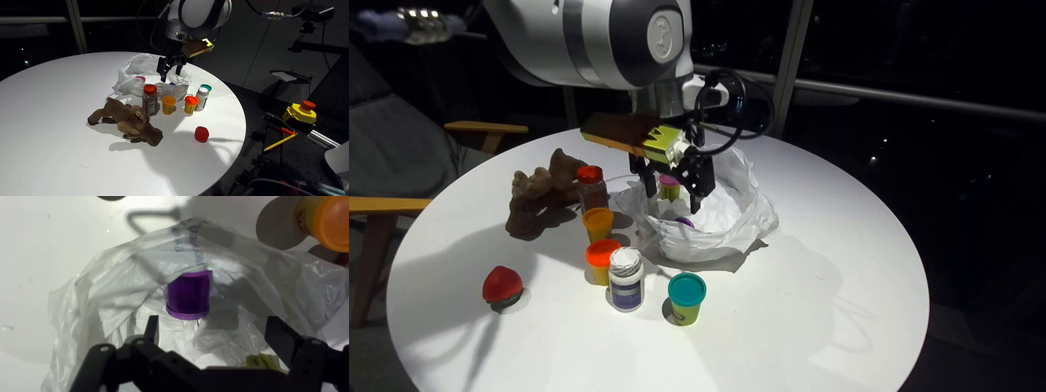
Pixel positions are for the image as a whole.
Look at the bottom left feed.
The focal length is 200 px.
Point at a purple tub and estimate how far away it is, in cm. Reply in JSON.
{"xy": [188, 296], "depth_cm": 19.3}
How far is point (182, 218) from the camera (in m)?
0.20
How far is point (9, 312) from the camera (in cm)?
25.7
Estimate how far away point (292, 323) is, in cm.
15.8
